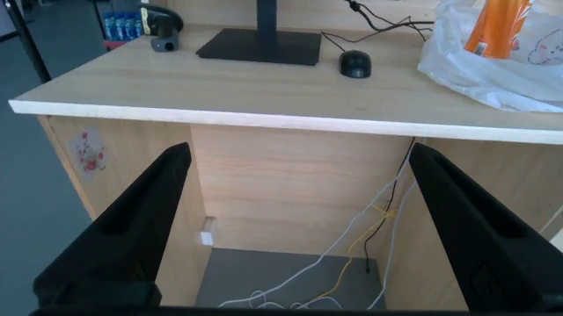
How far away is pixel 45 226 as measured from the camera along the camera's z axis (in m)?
1.466

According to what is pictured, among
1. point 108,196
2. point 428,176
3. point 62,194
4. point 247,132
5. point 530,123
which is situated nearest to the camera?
point 428,176

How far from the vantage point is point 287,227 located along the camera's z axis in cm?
120.3

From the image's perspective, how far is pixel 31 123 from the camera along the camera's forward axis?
2.009 m

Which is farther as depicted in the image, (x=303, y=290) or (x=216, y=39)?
(x=303, y=290)

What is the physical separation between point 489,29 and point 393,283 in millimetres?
915

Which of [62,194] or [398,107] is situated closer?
[398,107]

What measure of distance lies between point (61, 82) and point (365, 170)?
85.3cm

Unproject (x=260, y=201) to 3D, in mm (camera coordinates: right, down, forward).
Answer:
(-77, 140, 1123)

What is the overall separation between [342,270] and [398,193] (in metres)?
0.439

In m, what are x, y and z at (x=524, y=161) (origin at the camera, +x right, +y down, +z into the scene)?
(0.440, -0.008, 0.521)

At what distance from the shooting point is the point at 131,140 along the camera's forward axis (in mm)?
621

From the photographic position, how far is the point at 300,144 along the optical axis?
37.48 inches

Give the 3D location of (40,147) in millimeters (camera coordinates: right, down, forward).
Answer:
(-1554, -121, 1861)

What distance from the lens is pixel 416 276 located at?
2.984 feet

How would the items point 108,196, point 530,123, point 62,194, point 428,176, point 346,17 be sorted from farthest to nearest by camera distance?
point 62,194 > point 346,17 > point 108,196 > point 530,123 > point 428,176

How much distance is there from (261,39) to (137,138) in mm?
346

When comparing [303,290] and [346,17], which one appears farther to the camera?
[303,290]

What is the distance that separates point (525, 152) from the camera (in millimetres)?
519

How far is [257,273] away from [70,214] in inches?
41.65

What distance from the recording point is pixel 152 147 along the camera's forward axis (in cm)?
70.6

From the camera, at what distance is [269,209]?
3.765 ft

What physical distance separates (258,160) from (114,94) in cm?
62.7
